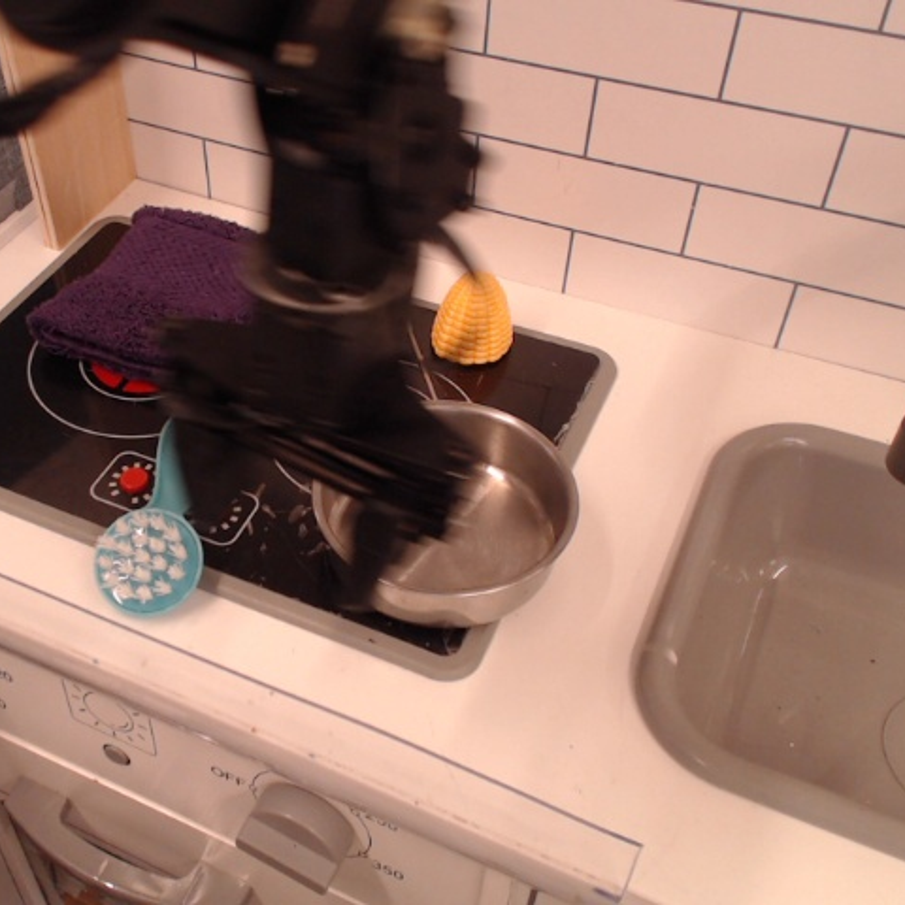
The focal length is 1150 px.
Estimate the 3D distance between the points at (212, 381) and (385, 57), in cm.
12.8
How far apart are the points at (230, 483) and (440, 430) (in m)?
0.085
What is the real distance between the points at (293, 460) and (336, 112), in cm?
10.4
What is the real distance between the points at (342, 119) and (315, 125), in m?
0.007
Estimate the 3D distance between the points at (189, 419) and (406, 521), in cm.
7.0
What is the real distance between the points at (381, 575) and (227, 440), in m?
0.064
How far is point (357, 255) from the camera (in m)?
0.272
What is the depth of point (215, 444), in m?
0.343
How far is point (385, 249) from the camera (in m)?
0.282
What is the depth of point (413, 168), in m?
0.256
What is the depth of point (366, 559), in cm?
32.5
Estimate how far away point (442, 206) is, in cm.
27.8
